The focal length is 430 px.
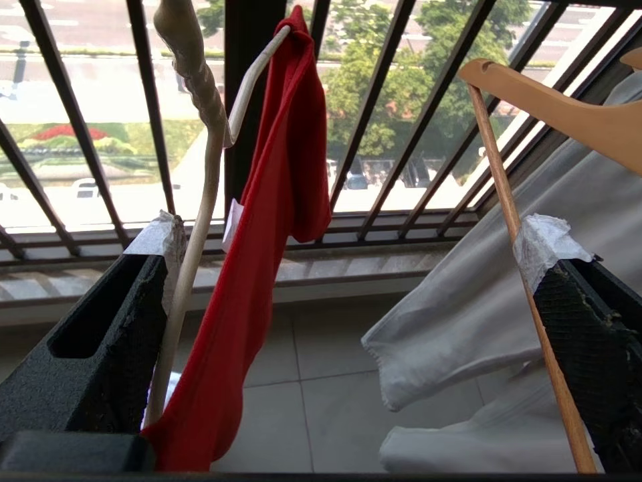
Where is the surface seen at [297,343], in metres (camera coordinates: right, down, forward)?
(-0.074, 0.326, 1.382)

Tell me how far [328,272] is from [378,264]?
0.496 ft

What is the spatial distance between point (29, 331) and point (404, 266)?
1160 mm

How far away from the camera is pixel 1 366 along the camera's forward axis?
1254 mm

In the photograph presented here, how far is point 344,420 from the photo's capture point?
131.2 cm

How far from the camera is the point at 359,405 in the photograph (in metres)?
1.337

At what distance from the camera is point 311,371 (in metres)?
1.353

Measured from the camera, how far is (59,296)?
109.4 cm

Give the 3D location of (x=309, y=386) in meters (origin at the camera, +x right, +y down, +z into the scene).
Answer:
(-0.037, 0.452, 1.338)

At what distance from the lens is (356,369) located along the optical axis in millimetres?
1379

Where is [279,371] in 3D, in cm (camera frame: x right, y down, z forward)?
(-12.9, 40.5, 134.3)

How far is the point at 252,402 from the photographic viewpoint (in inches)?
50.84

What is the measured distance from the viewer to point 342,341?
4.607 feet

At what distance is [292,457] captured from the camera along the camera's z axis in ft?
4.125
